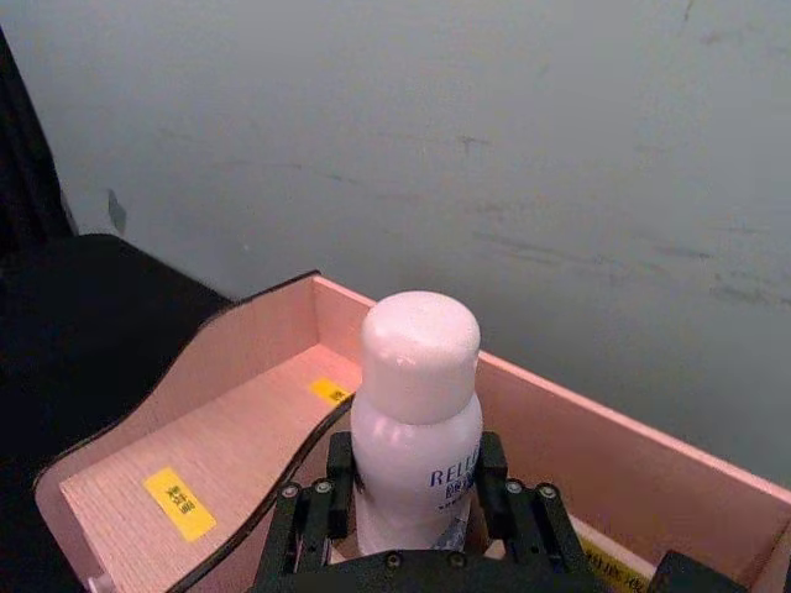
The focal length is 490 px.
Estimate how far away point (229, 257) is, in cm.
56.3
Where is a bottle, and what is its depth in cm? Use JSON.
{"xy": [415, 408], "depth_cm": 12.8}
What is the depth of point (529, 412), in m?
0.237
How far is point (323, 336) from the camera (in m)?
0.347
